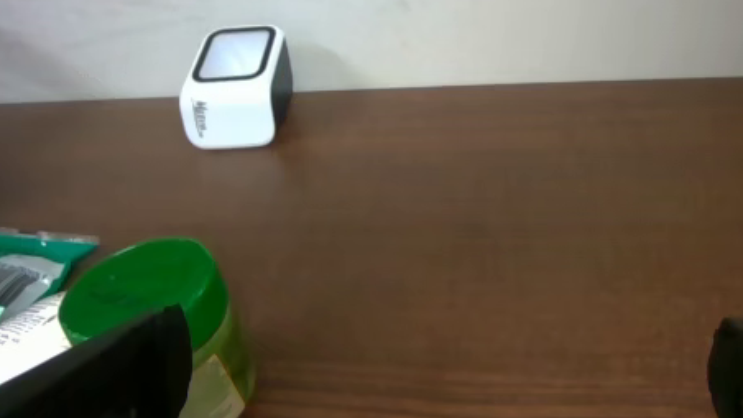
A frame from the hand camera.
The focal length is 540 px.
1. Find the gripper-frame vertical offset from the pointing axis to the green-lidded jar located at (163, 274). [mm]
Down 83 millimetres
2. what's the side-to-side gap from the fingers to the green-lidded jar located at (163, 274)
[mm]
Left 127 millimetres
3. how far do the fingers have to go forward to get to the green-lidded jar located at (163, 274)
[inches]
Around 4.9 inches
